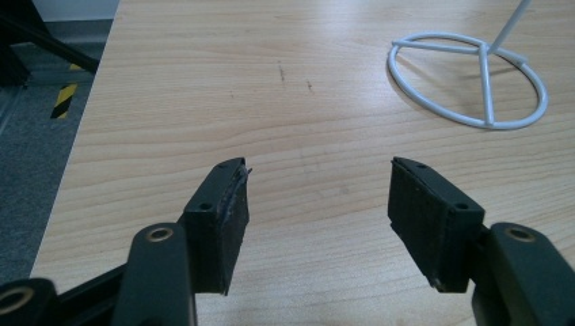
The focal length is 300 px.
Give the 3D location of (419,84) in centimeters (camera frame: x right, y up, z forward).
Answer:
(11.4, 6.8, 25.3)

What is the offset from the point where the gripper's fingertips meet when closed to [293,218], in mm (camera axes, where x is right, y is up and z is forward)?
(-6, -24, 55)

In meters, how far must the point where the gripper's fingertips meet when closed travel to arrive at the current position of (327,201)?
0.07

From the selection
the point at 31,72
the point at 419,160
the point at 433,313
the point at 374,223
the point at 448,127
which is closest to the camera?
the point at 433,313

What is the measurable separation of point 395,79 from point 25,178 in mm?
1130

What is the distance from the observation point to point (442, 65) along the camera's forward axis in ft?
0.90

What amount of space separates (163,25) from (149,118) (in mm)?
133

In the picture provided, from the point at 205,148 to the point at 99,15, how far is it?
4.644 ft

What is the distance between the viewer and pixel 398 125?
22.1 centimetres

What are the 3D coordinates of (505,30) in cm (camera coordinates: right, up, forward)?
(16.8, 10.2, 22.5)

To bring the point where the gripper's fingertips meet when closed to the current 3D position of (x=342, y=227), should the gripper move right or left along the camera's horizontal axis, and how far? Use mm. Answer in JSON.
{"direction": "right", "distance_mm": 21}

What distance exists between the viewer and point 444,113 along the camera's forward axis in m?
0.23

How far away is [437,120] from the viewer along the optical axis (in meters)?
0.23

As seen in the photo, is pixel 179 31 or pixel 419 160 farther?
pixel 179 31

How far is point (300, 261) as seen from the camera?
153 mm

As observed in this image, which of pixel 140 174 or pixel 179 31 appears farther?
pixel 179 31

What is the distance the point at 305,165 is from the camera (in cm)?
19.3

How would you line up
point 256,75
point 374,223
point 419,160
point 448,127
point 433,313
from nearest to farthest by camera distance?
point 433,313 → point 374,223 → point 419,160 → point 448,127 → point 256,75

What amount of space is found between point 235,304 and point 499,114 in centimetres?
24.2

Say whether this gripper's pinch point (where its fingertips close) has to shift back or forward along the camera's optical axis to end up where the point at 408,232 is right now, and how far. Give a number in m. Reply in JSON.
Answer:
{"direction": "back", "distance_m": 0.023}

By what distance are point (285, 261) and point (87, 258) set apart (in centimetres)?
10.0

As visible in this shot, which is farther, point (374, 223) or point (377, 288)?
point (374, 223)

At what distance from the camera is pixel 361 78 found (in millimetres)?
255

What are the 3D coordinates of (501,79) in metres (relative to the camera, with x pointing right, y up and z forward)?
(0.194, 0.076, 0.265)

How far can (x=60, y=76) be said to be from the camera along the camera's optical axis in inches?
47.48

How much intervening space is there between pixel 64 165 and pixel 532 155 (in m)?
1.16

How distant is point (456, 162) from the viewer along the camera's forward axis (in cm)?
20.1
